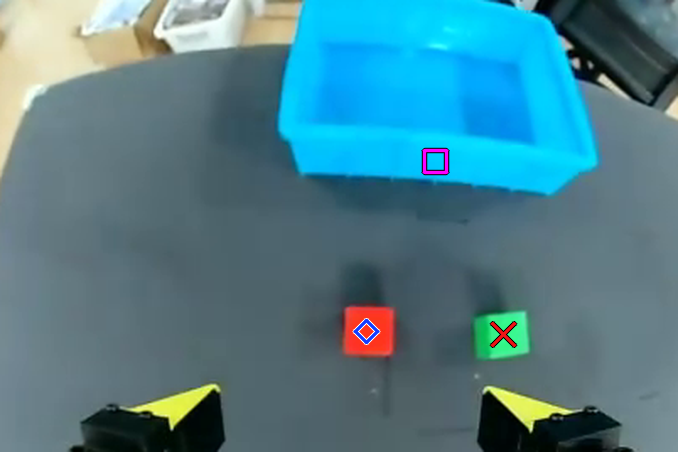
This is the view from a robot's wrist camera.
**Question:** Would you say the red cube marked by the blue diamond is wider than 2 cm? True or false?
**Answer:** true

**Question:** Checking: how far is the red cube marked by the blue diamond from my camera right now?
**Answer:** approx. 22.5 cm

